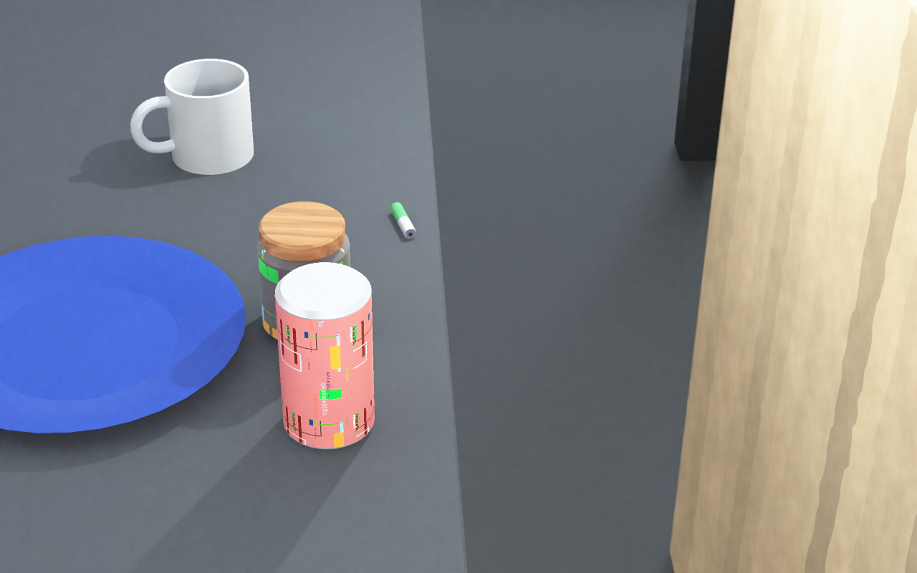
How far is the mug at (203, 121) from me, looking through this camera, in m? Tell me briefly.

About 1.43 metres.

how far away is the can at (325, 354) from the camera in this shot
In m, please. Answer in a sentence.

It's about 1.10 metres away.

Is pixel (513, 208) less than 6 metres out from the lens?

yes

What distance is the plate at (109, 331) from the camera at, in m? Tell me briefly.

Around 1.26 metres.

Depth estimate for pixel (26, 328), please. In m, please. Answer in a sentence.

It's about 1.26 metres away.

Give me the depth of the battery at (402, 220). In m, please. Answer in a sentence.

The camera is 1.38 metres from the battery at (402, 220).

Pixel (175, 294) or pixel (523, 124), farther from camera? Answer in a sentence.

Pixel (523, 124), it's more distant.

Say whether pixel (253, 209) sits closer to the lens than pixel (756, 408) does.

yes

